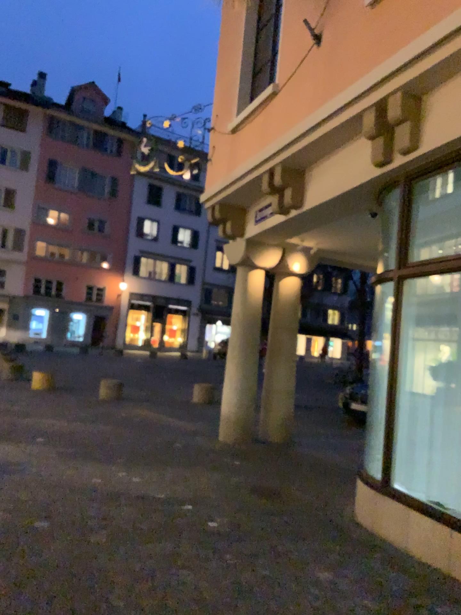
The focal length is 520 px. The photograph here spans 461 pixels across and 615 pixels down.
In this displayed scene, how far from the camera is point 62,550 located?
3158mm

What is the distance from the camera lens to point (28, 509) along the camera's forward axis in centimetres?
378

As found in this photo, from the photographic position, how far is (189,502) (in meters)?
4.27

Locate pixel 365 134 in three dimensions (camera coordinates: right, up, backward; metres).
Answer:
(1.14, 1.40, -4.35)

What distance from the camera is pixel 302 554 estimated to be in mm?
3400

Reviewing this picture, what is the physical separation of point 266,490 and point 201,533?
54.4 inches

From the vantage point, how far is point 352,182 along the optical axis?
4770 mm

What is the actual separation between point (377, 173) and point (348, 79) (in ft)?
2.88

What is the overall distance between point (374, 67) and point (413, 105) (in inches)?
17.1

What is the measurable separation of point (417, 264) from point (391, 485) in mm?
1762

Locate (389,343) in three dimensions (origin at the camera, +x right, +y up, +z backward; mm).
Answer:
(1296, -347, -4188)

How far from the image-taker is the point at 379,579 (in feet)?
10.3

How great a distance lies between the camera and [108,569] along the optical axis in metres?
2.94

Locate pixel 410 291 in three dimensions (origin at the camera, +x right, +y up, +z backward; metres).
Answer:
(1.42, 0.08, -4.04)

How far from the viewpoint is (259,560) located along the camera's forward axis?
10.6 feet

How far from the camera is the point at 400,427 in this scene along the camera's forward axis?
4062 millimetres
